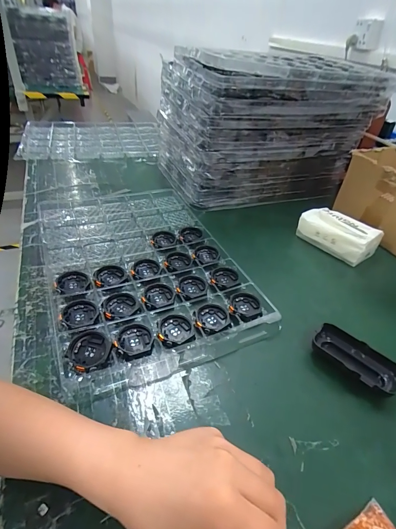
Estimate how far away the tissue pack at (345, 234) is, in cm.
62.1
